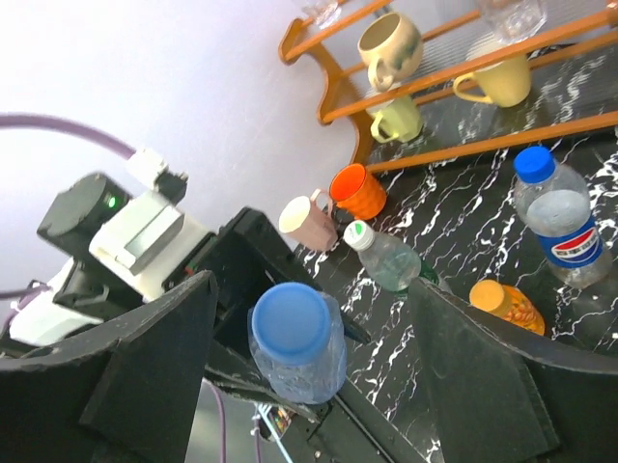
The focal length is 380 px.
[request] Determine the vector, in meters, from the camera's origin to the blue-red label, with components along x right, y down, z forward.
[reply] (0.278, 0.015, 0.395)
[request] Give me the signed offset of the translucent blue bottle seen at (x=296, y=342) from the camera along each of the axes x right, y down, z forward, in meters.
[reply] (-0.006, 0.044, 0.154)
